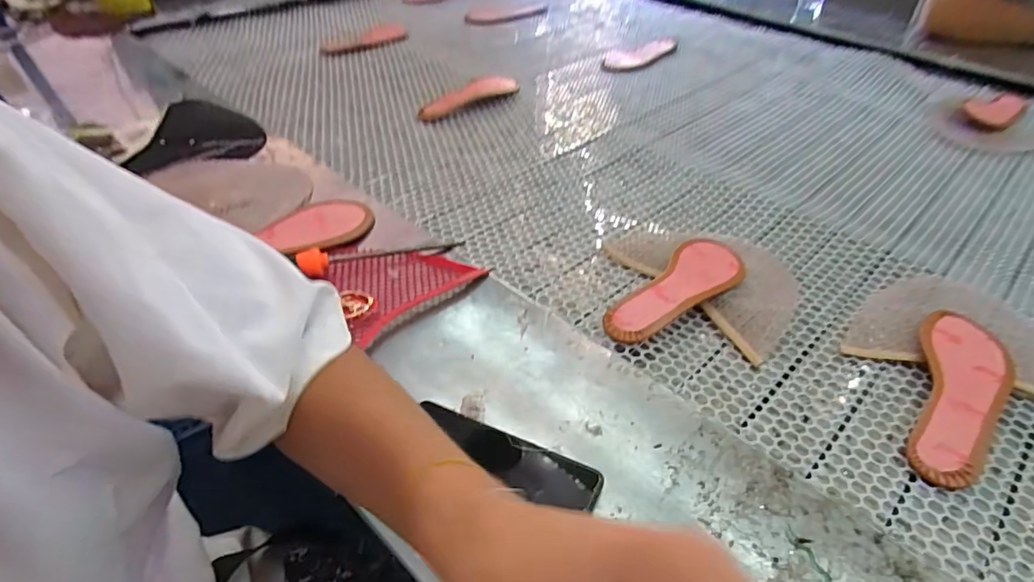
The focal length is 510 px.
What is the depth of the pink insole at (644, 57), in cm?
114.3
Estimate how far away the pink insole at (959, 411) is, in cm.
48.1
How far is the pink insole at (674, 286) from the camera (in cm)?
56.0
